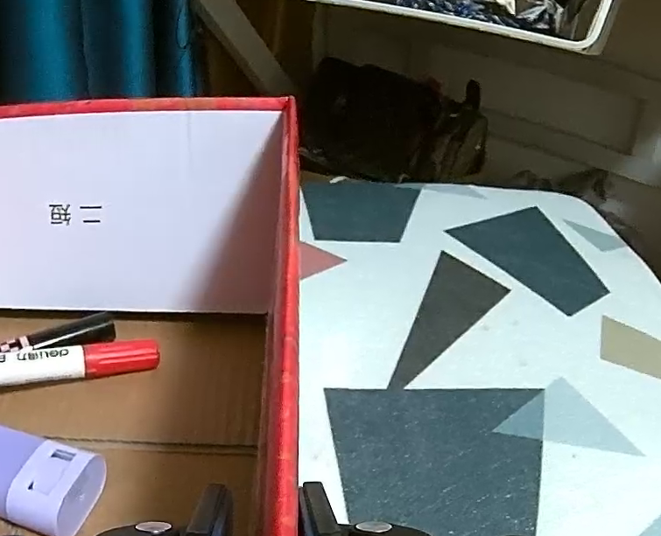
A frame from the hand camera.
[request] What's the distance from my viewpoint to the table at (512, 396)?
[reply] Somewhere near 33 centimetres.
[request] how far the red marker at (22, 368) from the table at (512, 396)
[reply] Straight line: 25 centimetres.
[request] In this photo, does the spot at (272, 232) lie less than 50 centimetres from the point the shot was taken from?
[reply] yes
